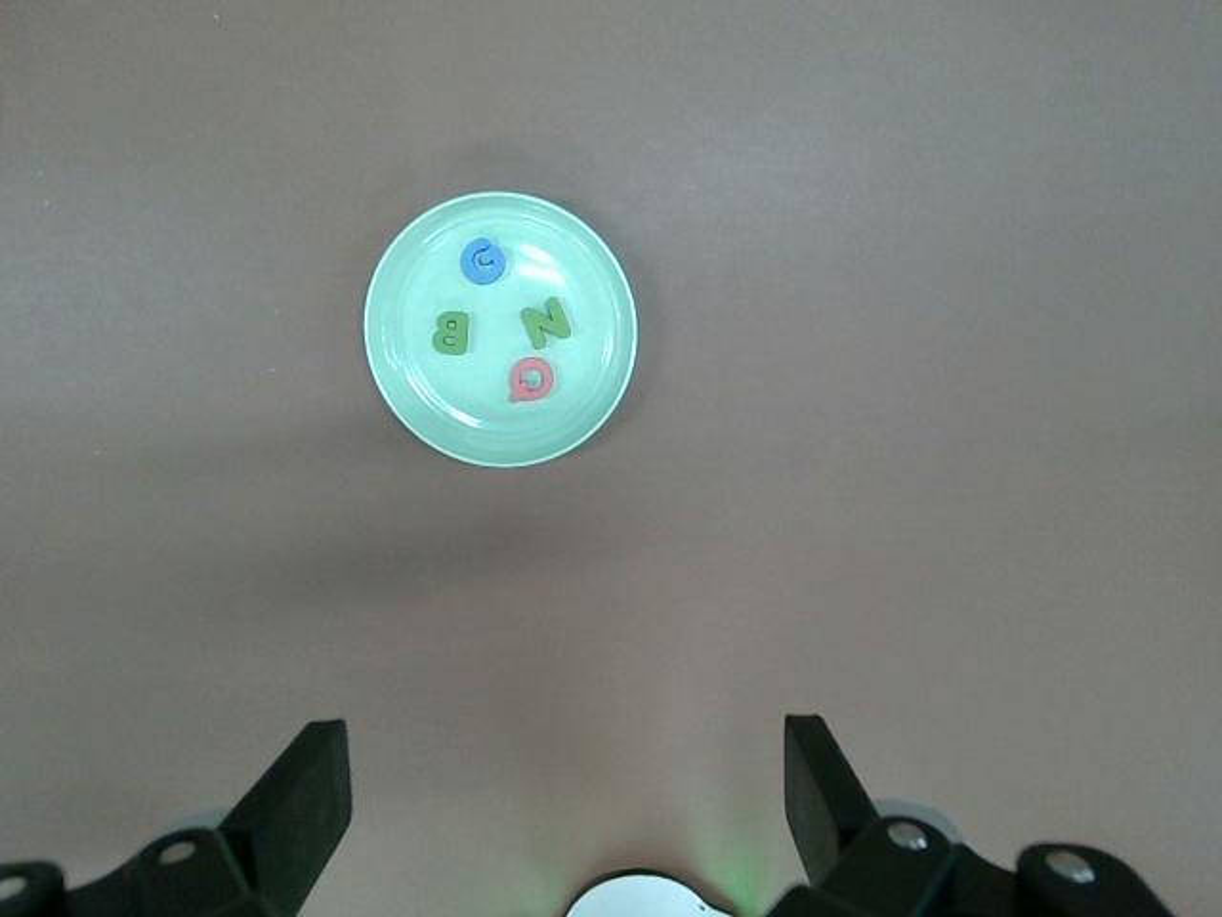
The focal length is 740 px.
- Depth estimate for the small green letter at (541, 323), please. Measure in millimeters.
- 556 mm
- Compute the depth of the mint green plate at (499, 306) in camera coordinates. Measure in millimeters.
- 555 mm
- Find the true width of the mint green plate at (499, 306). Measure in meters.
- 0.20 m
